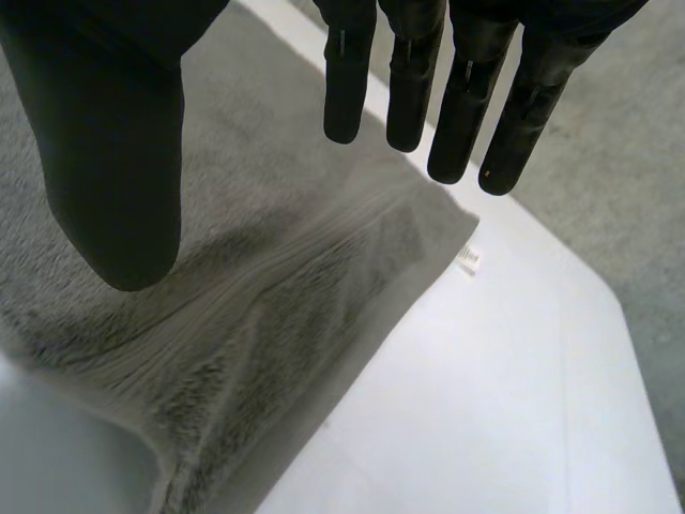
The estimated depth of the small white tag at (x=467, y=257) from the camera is 40.8 centimeters.
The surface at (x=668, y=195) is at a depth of 55.8 centimeters.
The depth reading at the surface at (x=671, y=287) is 60.3 centimeters.
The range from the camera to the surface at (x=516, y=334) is 35.2 centimeters.
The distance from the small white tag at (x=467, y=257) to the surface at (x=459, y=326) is 11.4 centimeters.
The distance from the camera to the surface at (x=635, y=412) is 40.0 centimeters.
